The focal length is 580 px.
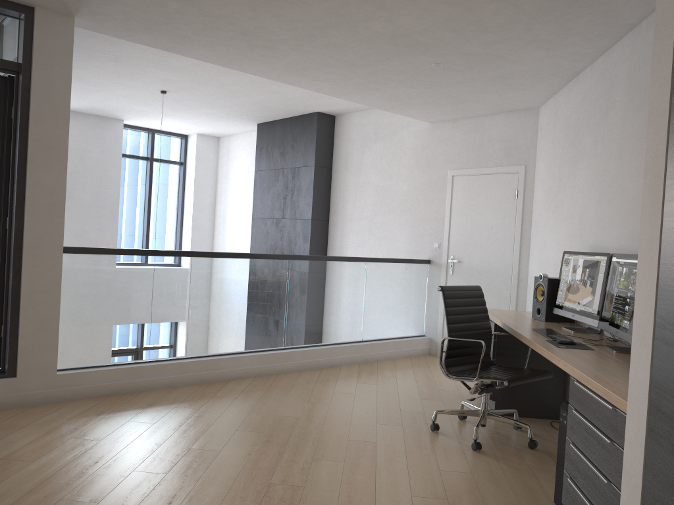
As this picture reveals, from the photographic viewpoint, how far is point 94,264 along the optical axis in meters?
4.33

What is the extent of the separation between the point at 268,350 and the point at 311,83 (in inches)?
98.8

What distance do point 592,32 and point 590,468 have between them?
109 inches

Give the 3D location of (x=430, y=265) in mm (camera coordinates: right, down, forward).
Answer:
(1092, 157, 6798)

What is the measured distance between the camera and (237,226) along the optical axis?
10.1 meters

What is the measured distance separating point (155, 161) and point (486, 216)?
6.39 metres

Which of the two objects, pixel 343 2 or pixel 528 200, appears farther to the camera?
pixel 528 200

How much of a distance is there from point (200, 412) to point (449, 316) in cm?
185

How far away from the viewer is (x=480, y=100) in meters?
5.68

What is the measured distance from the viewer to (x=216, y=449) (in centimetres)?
341

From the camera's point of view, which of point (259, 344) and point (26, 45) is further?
point (259, 344)

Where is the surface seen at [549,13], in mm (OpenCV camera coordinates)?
(1279, -1437, 3505)

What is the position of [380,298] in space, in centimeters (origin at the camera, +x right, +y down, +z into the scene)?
(47, 50, 633)

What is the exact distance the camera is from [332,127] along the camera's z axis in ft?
26.7

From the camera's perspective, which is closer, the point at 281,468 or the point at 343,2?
the point at 281,468

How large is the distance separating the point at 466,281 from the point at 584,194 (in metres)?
2.21

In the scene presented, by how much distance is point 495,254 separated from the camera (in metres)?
6.14

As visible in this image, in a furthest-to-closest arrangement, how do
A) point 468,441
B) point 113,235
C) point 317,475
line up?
point 113,235, point 468,441, point 317,475

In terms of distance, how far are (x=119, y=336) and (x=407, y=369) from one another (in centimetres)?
283

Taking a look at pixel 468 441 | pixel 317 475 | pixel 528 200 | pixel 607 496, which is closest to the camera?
pixel 607 496

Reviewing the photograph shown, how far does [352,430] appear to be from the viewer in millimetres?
3896

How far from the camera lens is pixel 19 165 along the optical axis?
3.91 meters

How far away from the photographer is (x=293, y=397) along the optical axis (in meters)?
4.61
